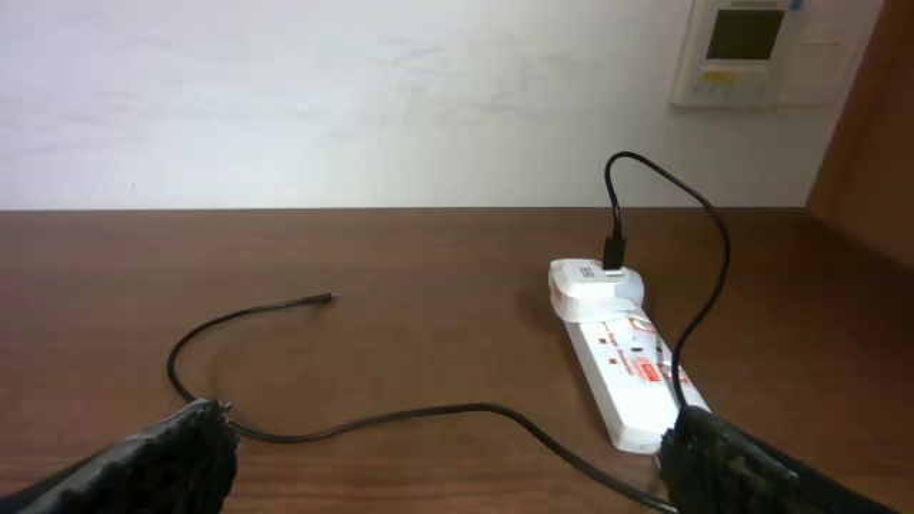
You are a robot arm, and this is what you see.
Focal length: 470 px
the socket seen at [624, 354] observed depth	0.333 m
the socket seen at [624, 354] sideways distance from gripper	0.122 m right
